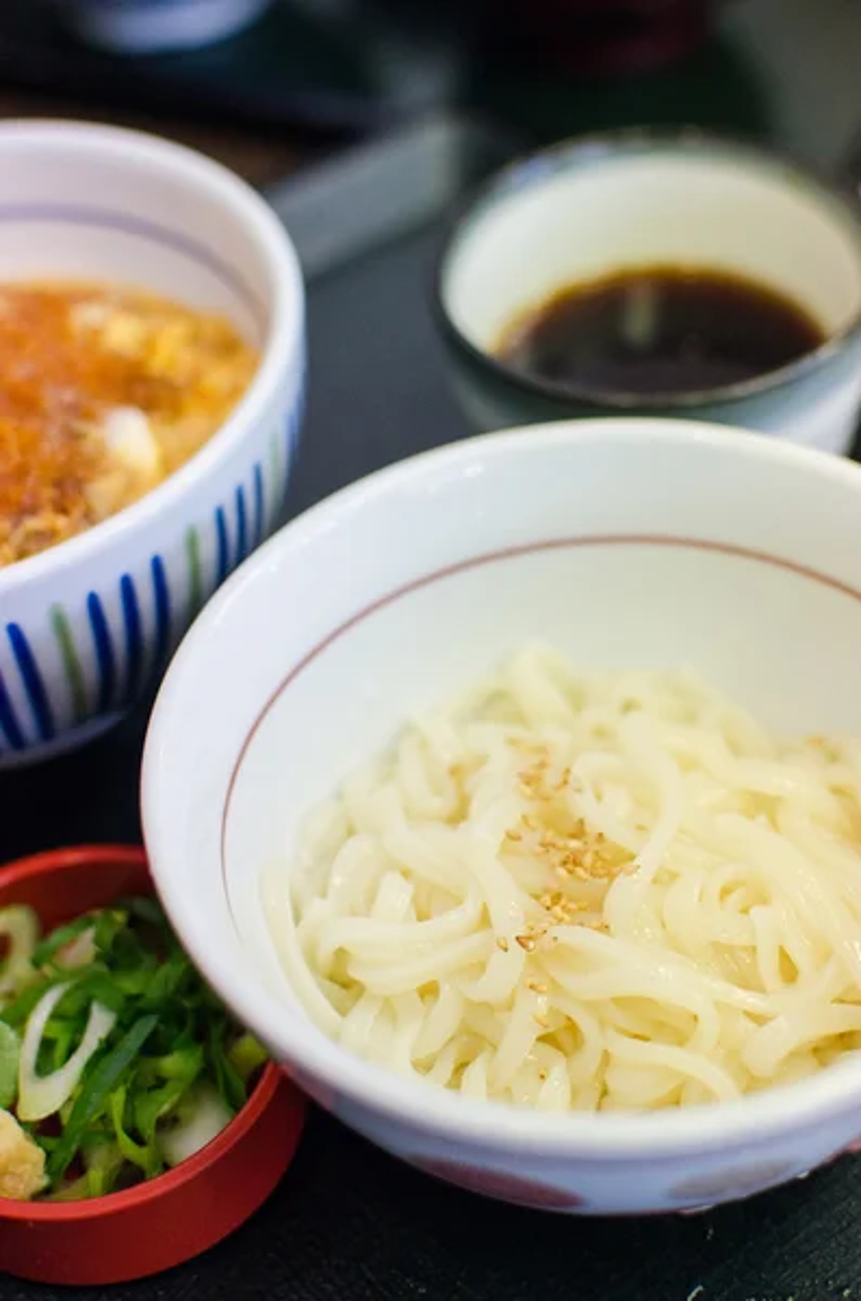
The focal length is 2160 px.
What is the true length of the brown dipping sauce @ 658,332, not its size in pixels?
6.4 centimeters.
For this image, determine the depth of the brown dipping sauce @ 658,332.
43.6 centimeters.
